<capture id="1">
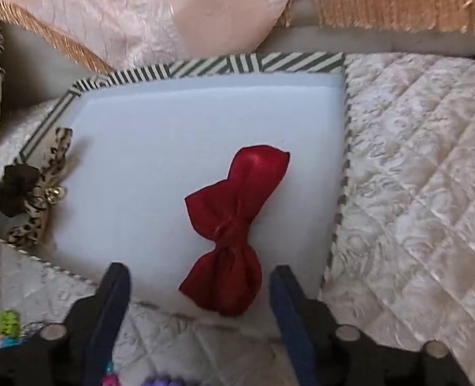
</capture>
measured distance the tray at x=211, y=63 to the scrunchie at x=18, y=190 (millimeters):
230
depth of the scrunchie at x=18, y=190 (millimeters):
257
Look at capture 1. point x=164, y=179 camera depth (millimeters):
256
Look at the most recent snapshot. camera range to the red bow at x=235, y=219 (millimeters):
189
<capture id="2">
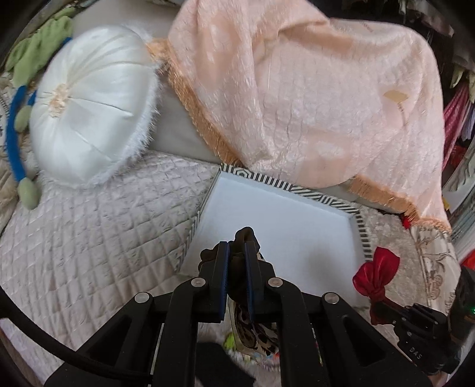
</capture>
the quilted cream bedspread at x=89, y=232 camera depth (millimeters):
232
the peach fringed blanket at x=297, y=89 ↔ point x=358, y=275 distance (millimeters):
339
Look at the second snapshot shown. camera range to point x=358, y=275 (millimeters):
181
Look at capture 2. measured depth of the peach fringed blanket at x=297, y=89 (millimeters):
301
